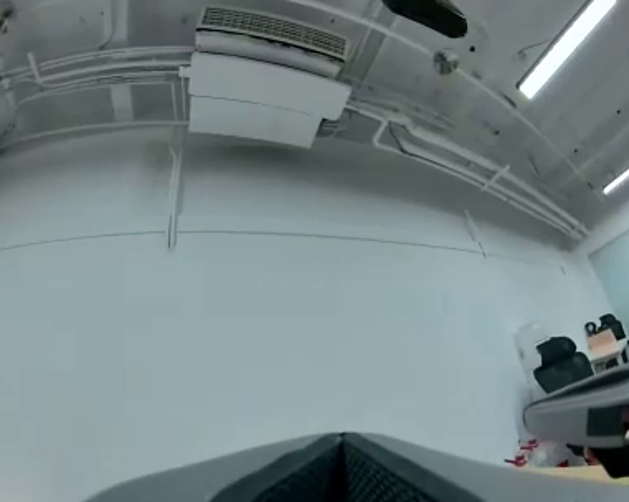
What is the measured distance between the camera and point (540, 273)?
172.7 cm

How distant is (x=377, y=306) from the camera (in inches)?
36.95

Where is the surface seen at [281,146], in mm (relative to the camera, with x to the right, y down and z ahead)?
(-178, -566, 1354)

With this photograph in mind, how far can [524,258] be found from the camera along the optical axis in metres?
1.715

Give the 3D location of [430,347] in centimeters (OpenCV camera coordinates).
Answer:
(47.9, 38.3, 90.3)

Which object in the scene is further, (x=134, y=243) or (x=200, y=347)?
(x=134, y=243)

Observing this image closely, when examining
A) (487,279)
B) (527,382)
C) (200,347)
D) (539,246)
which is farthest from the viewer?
(539,246)

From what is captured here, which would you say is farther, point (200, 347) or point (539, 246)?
point (539, 246)

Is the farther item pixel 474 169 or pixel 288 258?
pixel 474 169

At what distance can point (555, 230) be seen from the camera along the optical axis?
264.8 centimetres

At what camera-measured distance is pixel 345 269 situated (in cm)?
99.5

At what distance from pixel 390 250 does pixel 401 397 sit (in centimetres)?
66.4

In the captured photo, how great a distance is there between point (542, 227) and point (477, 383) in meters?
2.703

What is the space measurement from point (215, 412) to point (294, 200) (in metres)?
0.886

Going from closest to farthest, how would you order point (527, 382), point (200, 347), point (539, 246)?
1. point (200, 347)
2. point (527, 382)
3. point (539, 246)

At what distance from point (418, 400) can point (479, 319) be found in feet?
2.098

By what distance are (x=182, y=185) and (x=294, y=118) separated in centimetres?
55.4

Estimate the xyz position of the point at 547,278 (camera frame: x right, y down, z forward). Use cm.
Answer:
(211.9, 12.4, 175.0)

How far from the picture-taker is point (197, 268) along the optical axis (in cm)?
80.4

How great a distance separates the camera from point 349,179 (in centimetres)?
137.3

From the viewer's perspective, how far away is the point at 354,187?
1343mm

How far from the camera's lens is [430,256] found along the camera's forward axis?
4.057 feet

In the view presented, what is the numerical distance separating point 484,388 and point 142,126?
6.591 feet
